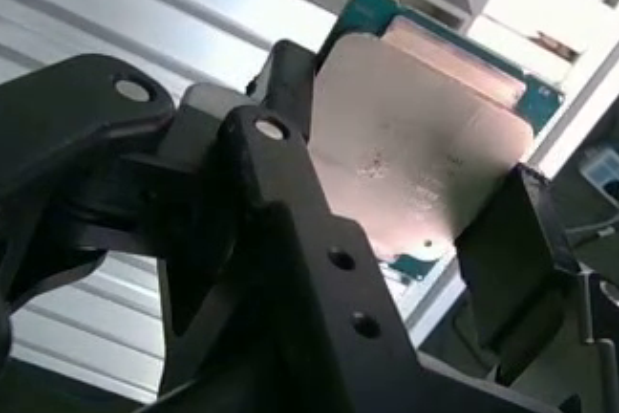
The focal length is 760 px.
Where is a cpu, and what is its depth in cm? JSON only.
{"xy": [423, 121], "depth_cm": 14.0}
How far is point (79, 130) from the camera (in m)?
0.090
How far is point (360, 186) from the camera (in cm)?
14.8
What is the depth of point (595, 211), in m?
1.503
